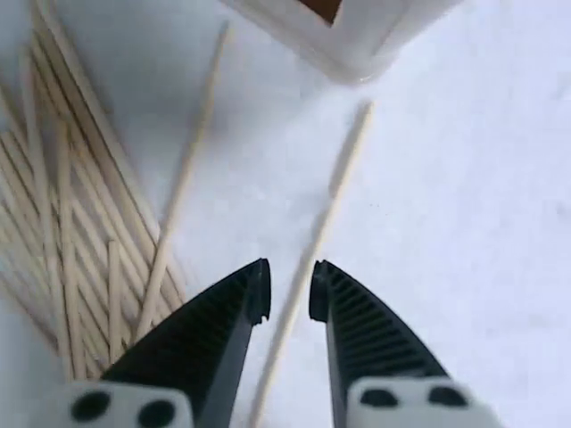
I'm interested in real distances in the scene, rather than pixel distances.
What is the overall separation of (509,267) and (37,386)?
262 mm

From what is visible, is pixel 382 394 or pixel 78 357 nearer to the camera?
pixel 382 394

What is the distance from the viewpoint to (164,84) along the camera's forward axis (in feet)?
0.621

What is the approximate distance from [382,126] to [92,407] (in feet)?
0.539

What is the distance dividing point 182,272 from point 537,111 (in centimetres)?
19.0

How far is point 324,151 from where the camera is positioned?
0.196m

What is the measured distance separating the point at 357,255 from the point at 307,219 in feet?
0.105

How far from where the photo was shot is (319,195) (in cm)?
20.0

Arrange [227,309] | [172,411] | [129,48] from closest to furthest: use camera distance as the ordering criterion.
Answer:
[172,411] → [227,309] → [129,48]

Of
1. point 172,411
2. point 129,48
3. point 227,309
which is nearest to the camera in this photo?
point 172,411

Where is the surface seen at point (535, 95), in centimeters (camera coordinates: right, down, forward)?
(11.4, -5.6, 19.1)

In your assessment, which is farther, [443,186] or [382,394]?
[443,186]

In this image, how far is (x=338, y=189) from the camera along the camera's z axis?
19.9cm

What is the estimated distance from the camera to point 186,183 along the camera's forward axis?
19.8 centimetres

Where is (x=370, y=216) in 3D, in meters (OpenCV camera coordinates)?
(0.039, 0.001, 0.202)

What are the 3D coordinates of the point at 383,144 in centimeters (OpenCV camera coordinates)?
(4.3, -3.4, 19.5)

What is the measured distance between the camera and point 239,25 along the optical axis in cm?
18.4

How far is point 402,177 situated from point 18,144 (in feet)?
0.612

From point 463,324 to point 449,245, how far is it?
0.044 meters

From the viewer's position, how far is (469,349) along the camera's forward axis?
0.216 metres

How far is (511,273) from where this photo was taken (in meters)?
0.207

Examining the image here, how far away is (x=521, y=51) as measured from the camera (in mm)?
187

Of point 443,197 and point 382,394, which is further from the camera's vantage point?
point 443,197
